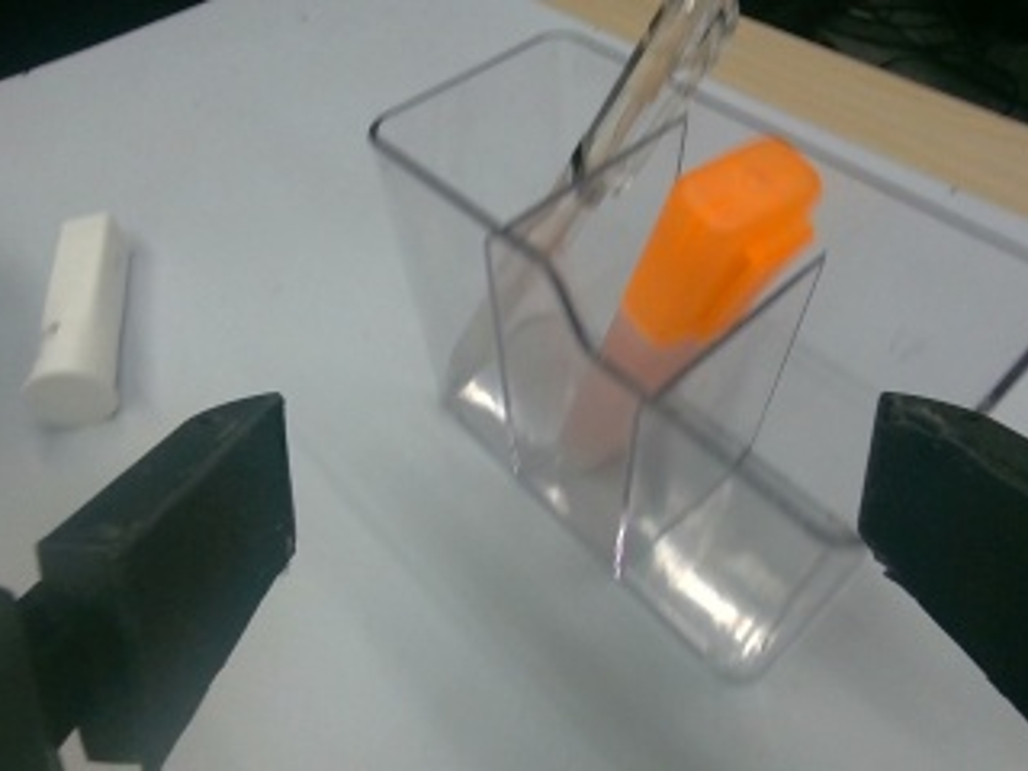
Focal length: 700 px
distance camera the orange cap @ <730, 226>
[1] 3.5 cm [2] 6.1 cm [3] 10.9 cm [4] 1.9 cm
[3] 10.9 cm
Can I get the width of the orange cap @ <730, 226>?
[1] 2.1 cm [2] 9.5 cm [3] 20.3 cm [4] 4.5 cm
[1] 2.1 cm
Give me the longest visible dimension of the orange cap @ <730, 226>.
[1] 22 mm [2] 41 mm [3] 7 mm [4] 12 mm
[2] 41 mm
